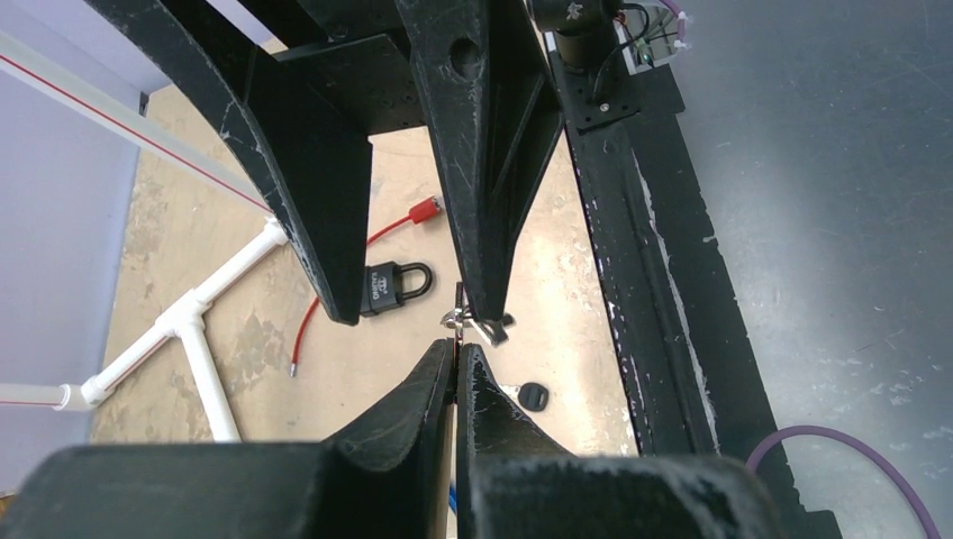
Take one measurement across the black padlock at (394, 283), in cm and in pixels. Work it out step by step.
Actual size ≈ 5.1 cm
Edges: (389, 261), (399, 305)
Size in the image = √((399 - 389)² + (305 - 261)²) = 45 px
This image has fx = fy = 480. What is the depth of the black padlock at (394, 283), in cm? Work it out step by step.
Depth = focal length · actual size / size in the image = 480 · 5.1 / 45 = 54.4 cm
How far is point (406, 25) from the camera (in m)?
0.110
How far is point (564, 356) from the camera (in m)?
0.471
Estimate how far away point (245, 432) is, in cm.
56.6
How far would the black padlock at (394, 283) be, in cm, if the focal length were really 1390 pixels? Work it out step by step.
Depth = focal length · actual size / size in the image = 1390 · 5.1 / 45 = 157.5 cm
